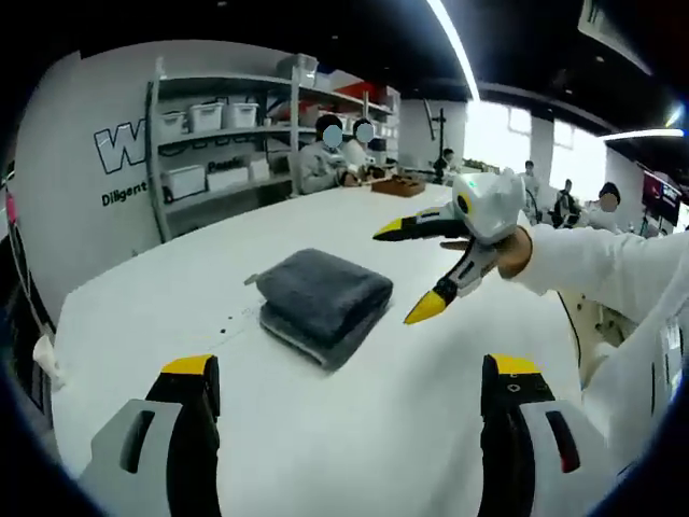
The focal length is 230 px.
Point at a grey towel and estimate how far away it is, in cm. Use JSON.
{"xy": [326, 301], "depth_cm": 32.3}
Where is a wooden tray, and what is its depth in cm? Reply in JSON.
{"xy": [403, 187], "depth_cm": 123.2}
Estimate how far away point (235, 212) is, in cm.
245.1
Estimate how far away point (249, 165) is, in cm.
219.8
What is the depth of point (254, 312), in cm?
37.8
